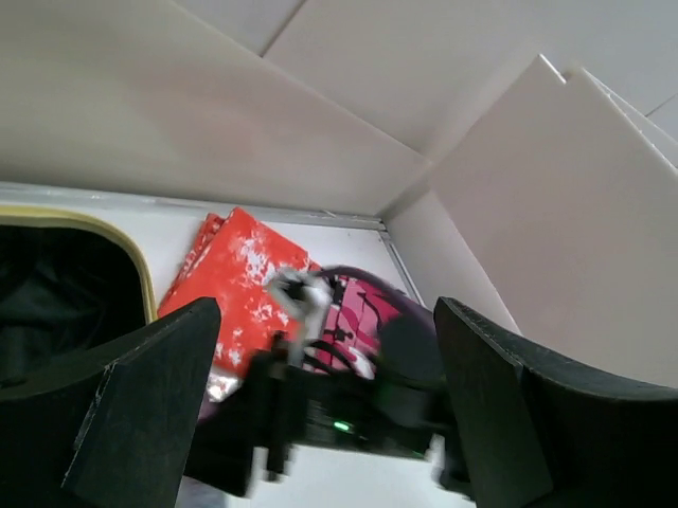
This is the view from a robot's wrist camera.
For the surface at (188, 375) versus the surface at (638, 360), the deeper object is the surface at (638, 360).
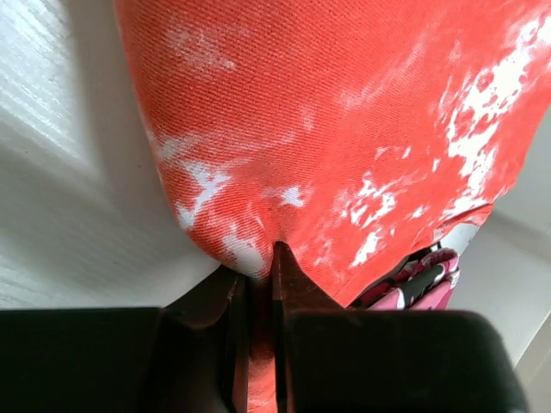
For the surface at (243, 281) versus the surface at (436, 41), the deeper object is the surface at (436, 41).
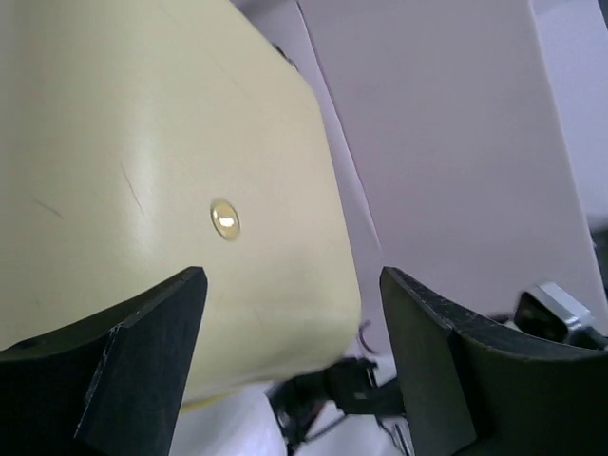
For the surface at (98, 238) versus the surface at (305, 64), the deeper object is the surface at (305, 64).
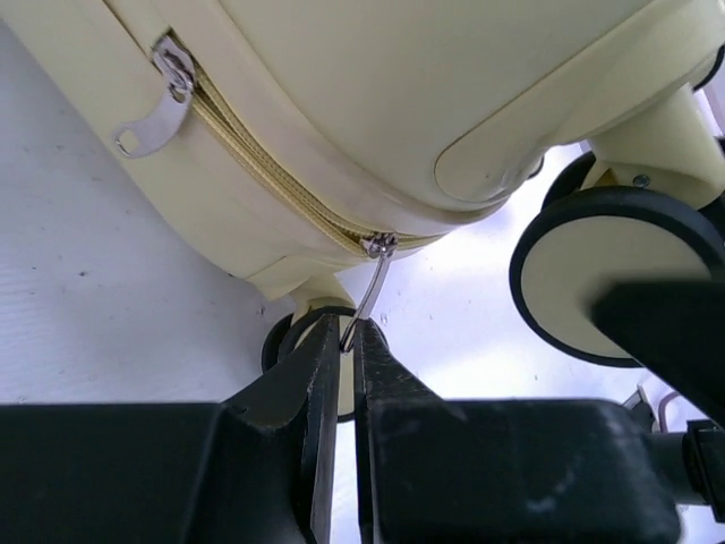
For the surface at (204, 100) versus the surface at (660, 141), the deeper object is the surface at (204, 100).
